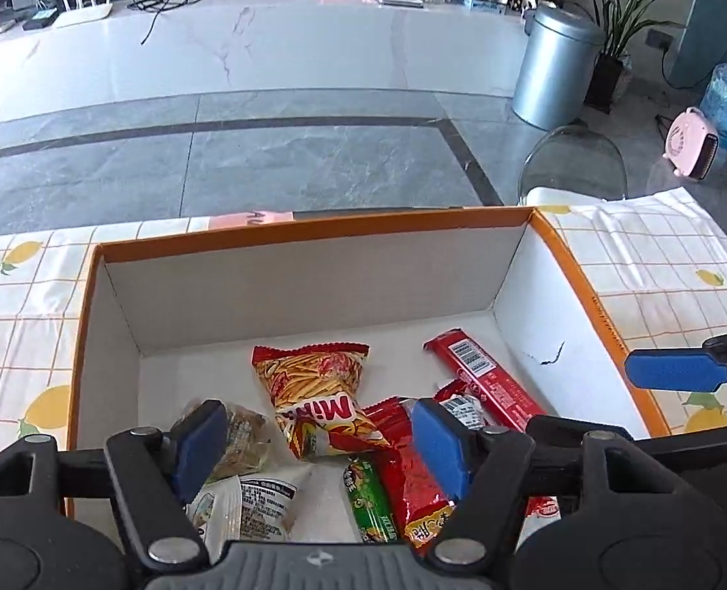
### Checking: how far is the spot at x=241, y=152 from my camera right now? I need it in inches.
49 in

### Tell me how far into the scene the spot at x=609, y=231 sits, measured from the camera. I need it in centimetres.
51 cm

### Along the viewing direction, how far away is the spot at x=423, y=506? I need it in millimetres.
262 mm

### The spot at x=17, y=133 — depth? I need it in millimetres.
1247 mm

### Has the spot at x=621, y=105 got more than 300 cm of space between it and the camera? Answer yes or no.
No

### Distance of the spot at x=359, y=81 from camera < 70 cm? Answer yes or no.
No

